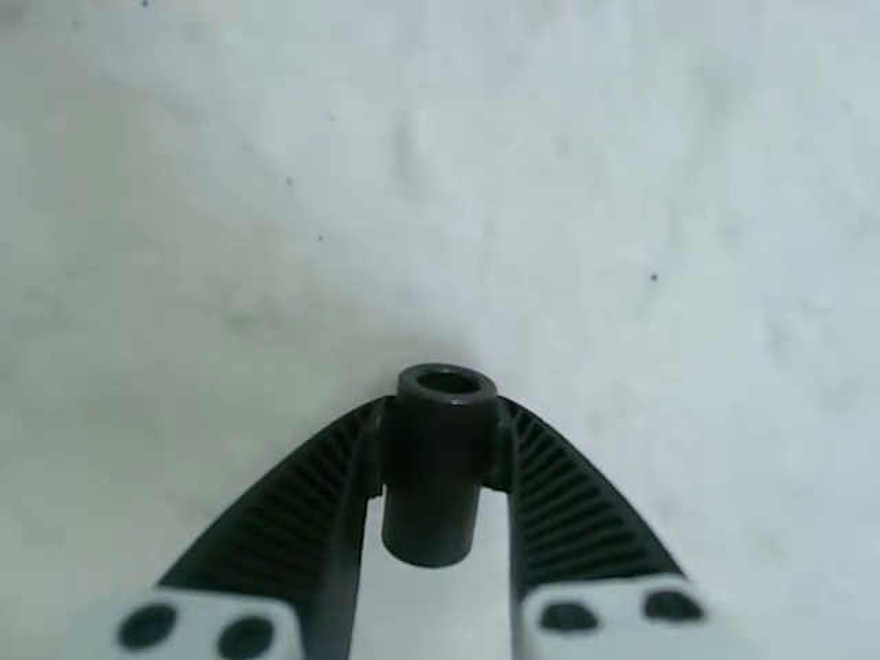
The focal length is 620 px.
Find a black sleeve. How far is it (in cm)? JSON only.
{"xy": [440, 459], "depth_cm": 11.1}
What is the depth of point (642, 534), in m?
0.089
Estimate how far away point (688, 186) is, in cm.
12.0
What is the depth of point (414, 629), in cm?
14.3
